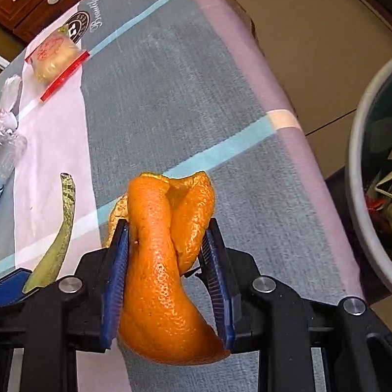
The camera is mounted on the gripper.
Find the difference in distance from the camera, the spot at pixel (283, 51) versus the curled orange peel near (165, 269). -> The gap is 64.9 cm.
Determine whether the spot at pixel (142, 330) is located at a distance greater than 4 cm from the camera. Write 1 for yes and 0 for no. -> 1
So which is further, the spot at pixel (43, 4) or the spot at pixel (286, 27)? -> The farther one is the spot at pixel (43, 4).
